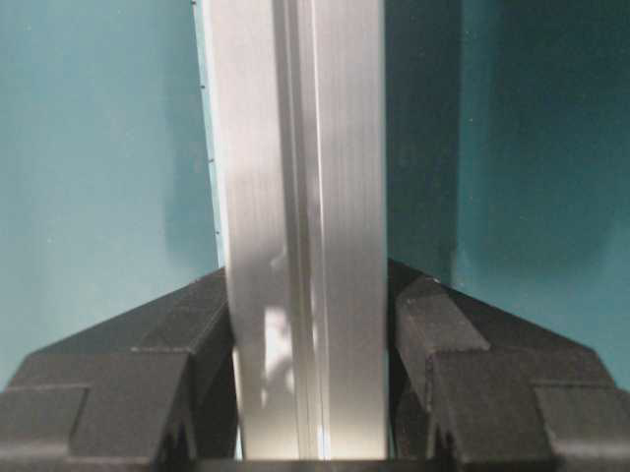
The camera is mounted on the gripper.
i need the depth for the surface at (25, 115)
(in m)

I'd say 0.157 metres.

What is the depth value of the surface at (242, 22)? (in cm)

That's 10.1 centimetres.

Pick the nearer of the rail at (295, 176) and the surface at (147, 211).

The rail at (295, 176), I think.

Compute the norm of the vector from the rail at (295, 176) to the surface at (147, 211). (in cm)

Best guess: 6.9 centimetres.

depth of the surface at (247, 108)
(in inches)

Somewhere near 4.1 inches.

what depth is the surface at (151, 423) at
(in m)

Its depth is about 0.072 metres.

